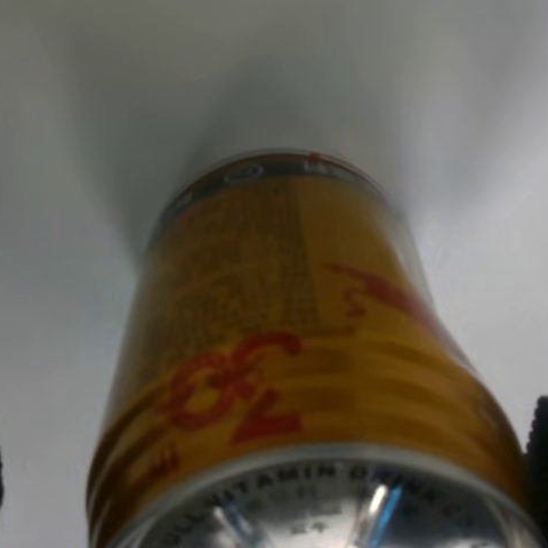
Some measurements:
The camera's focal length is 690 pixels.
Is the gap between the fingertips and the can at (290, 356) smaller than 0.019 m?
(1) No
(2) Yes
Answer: 1
